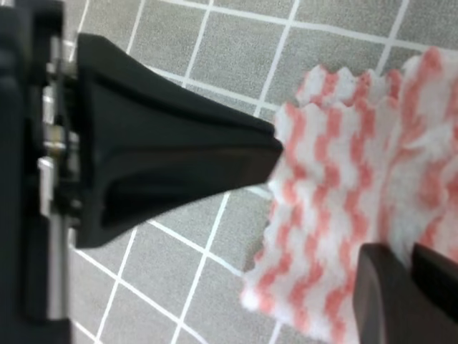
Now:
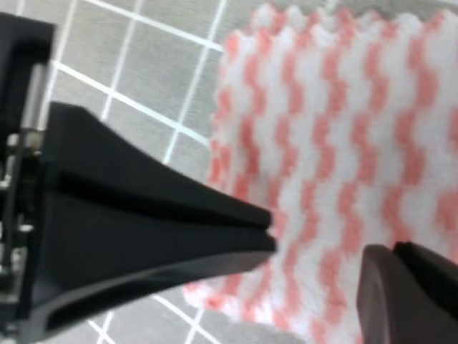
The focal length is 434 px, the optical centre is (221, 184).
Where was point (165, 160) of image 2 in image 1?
[217, 212]
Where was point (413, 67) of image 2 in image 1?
out of view
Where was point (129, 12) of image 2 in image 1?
[179, 77]
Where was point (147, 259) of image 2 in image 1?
moved
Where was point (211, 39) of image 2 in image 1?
[262, 99]
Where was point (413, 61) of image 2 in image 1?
out of view
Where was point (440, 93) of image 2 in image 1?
out of view
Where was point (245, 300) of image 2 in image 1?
out of view
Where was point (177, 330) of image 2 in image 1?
out of view
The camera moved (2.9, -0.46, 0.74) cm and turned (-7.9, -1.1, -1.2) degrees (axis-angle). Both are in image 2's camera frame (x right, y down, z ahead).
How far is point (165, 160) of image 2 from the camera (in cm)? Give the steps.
Same point in image 1: (217, 212)
Lens distortion: small
With the camera's turn undone = (217, 212) rotated by (7.9, 1.1, 1.2) degrees = (225, 152)
Parallax in x = 225 − 165 = 60 px
Pixels from centre = 225 − 221 = 4 px
Depth = (focal length × move right − pixels from centre × move ahead) ÷ parallax = (434 × 2.9 − 4 × 0.74) ÷ 60 = (1258.6 − 2.96) ÷ 60 = 1255.64 ÷ 60 = 20.9 cm
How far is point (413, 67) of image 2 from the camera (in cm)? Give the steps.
Same point in image 1: out of view, so can't triangulate
Depth ≈ 14.6 cm
